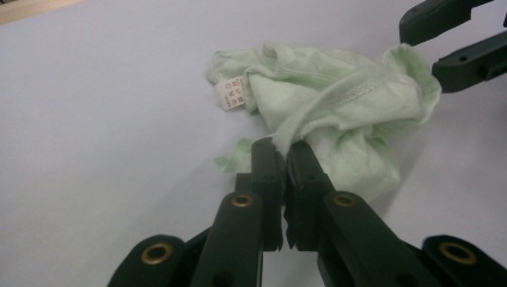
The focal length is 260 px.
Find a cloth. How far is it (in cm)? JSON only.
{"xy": [335, 99], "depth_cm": 11.4}
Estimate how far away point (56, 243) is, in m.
0.138
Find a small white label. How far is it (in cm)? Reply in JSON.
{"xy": [230, 87], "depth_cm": 19.8}
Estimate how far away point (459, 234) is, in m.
0.146
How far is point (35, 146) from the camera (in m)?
0.173
